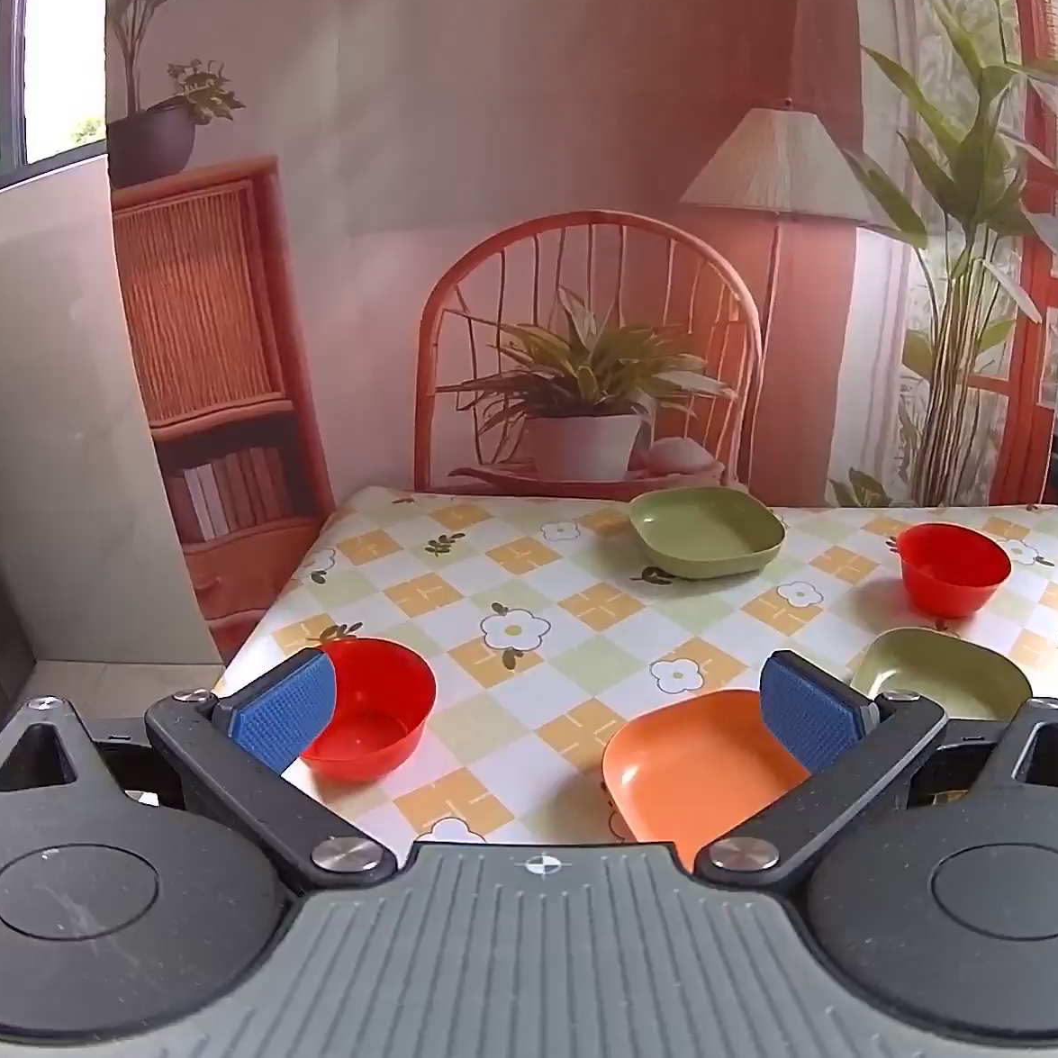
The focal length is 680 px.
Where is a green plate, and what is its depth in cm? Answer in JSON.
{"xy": [704, 531], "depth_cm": 70.1}
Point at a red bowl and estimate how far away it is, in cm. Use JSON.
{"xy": [384, 682], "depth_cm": 46.1}
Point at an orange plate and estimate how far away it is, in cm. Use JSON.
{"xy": [694, 767], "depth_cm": 41.3}
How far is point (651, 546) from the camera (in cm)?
61.7
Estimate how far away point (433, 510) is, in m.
0.755
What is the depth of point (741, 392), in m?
0.812
